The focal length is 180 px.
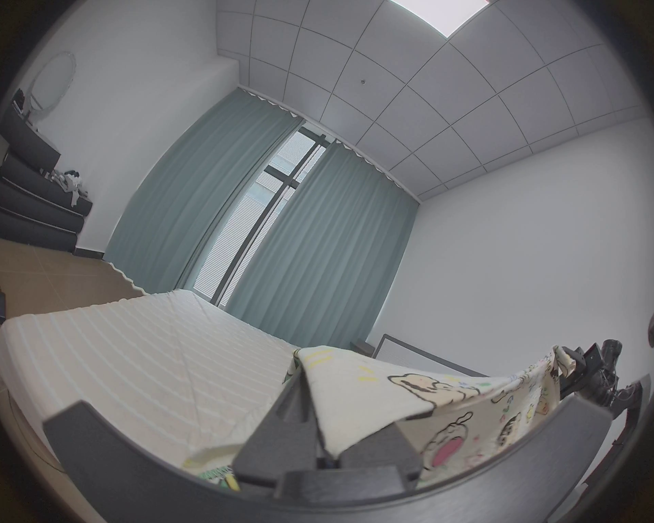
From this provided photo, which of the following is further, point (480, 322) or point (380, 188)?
point (380, 188)

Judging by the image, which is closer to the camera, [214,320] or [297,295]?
[214,320]

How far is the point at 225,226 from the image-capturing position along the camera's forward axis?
5.770 feet

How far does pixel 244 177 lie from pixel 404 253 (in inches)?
90.02

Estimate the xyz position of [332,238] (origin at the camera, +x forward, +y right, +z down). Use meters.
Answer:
(2.061, 0.063, -0.270)

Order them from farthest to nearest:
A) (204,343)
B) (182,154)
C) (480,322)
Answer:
1. (182,154)
2. (480,322)
3. (204,343)

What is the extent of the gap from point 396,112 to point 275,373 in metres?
2.543

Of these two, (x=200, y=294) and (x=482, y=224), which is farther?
(x=200, y=294)

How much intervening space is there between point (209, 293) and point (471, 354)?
2421 millimetres

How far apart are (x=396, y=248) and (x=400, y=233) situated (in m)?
0.230

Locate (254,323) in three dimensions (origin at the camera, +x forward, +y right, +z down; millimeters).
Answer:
(1714, -753, 651)

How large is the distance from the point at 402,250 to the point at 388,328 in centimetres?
112.8

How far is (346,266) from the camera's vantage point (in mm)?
2095

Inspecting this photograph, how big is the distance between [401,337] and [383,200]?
1781mm

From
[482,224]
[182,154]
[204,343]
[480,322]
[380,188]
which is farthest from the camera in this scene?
[380,188]

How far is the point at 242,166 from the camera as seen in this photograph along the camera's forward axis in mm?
1767

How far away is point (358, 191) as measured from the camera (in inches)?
87.98

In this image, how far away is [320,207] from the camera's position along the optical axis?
204.5 centimetres

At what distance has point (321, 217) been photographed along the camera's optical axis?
203.8 centimetres

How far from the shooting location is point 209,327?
922mm

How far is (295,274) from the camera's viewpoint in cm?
188.9

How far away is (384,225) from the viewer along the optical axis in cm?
232.3

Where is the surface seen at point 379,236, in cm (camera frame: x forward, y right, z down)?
(228.0, 69.0, -32.8)
